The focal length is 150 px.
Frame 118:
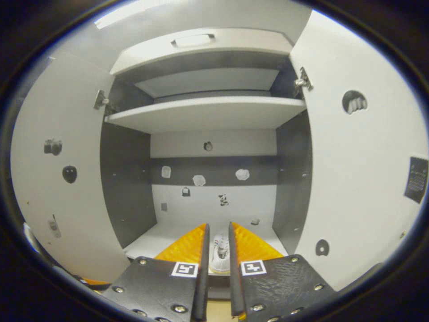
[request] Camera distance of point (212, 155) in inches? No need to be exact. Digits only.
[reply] 21
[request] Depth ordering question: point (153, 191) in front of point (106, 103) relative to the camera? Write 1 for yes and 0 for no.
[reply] 0
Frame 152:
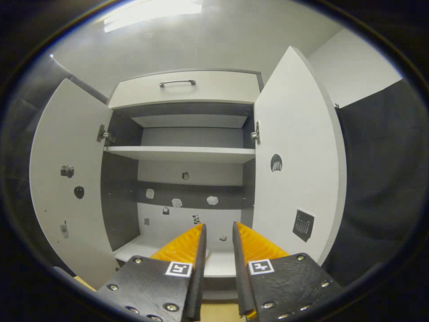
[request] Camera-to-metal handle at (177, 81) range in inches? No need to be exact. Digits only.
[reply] 15
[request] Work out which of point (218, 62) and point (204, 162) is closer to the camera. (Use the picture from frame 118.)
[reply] point (218, 62)
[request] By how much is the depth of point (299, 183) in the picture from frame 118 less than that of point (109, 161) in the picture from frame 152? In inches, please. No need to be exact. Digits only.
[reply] 4
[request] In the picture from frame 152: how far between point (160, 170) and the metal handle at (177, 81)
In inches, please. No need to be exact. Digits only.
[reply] 17
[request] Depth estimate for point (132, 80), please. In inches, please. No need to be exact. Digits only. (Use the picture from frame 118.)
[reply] 13
